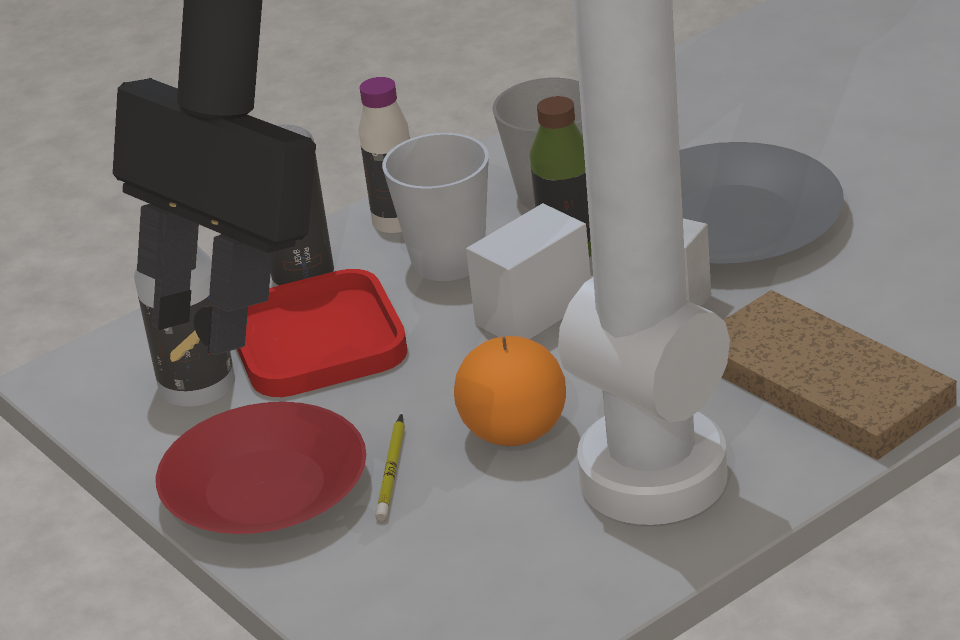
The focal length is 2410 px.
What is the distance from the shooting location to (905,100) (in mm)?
2167

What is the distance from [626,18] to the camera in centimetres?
151.1

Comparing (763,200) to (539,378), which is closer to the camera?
(539,378)

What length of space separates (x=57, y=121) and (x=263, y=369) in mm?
2324

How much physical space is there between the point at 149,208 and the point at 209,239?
2.439 m

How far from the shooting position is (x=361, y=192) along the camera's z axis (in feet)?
12.624

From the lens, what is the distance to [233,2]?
50.37 inches

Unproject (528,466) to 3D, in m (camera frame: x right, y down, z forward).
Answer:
(0.036, 0.108, 1.785)

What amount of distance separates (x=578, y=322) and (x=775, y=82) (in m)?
0.620

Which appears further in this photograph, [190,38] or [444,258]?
[444,258]

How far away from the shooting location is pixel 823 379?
5.896ft

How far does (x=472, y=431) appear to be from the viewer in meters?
1.792

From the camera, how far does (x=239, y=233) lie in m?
1.313

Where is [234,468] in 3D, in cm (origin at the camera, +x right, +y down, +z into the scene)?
(-18.4, 11.2, 181.2)

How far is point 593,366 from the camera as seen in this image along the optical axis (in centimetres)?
167.0

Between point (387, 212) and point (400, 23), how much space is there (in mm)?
2298

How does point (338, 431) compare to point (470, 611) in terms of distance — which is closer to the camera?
point (470, 611)
